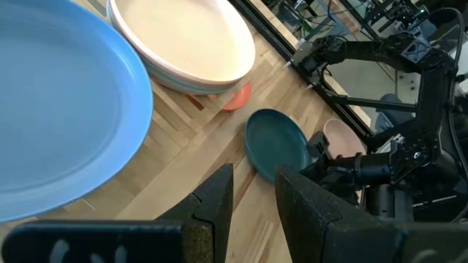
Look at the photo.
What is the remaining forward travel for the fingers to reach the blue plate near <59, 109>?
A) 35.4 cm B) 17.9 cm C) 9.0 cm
C

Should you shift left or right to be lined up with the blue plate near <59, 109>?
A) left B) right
A

